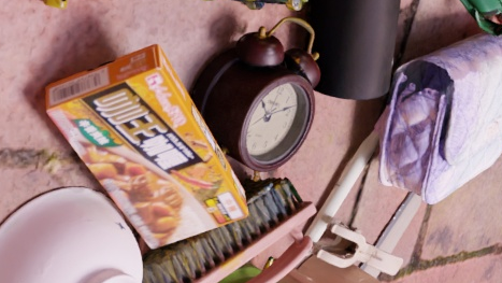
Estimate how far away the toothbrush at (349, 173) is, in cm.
86.9
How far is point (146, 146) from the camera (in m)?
0.63
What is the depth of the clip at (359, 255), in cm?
87.5
